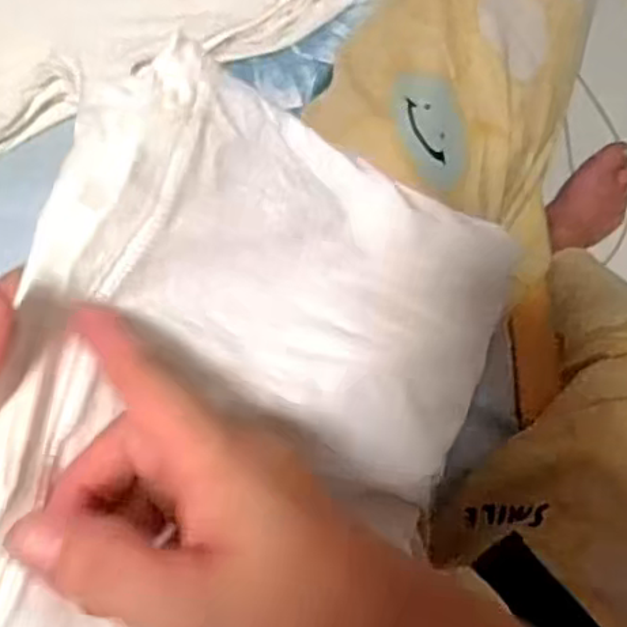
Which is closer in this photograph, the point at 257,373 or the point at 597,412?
the point at 257,373

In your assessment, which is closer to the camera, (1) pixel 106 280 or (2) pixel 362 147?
(1) pixel 106 280

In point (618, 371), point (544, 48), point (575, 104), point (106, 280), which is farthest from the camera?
point (575, 104)

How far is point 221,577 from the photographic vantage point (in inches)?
8.31

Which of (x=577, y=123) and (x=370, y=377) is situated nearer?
(x=370, y=377)

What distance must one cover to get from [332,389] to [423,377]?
4.4cm

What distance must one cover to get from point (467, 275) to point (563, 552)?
18.7 centimetres

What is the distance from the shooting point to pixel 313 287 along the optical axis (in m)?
0.33

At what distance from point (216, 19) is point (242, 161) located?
9.81 inches

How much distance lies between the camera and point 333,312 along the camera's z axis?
333mm

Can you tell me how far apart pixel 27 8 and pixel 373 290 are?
34.0 centimetres

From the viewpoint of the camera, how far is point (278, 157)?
32.6 centimetres

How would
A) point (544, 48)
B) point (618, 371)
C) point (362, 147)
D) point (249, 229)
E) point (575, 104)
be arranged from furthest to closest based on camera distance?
point (575, 104) → point (618, 371) → point (544, 48) → point (362, 147) → point (249, 229)

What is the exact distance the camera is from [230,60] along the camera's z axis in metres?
0.54

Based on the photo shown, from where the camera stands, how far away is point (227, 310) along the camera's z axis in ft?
1.02

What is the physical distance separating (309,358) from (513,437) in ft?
0.78

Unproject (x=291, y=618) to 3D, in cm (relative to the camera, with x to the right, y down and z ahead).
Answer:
(-0.6, 8.1, 21.2)

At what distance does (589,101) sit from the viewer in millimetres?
911

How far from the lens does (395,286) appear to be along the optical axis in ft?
1.12

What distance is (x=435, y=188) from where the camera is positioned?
1.334 ft

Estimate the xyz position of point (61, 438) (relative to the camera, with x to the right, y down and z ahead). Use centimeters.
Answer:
(-8.1, 4.1, 26.7)

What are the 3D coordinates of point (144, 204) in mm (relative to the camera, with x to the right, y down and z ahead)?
(-58, -38, 287)
